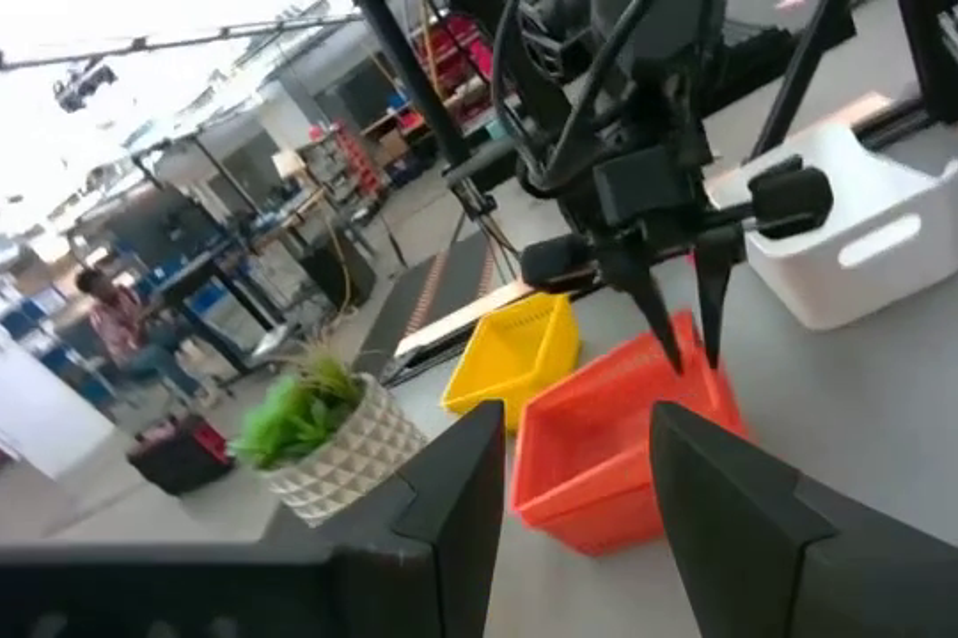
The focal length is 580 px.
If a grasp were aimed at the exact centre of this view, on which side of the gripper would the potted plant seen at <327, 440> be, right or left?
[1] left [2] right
[1]
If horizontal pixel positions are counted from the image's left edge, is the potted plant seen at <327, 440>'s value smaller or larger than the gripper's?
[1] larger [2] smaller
[2]
